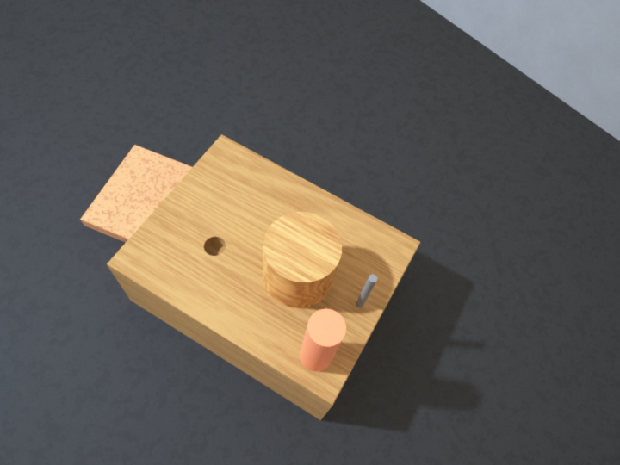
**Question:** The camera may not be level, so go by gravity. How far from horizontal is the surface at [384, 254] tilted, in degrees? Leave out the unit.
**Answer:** 0

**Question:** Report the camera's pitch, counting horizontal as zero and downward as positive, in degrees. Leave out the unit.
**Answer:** 62

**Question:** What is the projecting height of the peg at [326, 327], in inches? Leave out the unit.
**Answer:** 2.1

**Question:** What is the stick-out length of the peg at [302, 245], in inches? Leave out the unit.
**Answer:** 1.6

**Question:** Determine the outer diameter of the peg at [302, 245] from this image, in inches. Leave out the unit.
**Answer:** 1.7

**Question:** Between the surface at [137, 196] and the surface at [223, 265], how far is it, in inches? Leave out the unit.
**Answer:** 4.7

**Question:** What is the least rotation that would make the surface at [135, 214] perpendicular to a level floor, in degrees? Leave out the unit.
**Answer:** 90

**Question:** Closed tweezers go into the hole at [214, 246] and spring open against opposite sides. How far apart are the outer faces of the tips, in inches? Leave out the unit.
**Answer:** 0.5

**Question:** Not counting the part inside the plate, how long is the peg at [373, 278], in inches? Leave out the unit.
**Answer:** 1.6

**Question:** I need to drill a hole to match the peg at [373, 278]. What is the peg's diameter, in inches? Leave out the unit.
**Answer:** 0.2

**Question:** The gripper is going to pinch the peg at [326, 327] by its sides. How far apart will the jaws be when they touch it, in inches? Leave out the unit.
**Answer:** 0.7

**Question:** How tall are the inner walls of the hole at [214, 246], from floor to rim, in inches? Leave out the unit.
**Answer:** 0.4

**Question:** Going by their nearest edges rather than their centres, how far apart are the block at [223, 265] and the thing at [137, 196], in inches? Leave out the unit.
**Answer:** 0.4

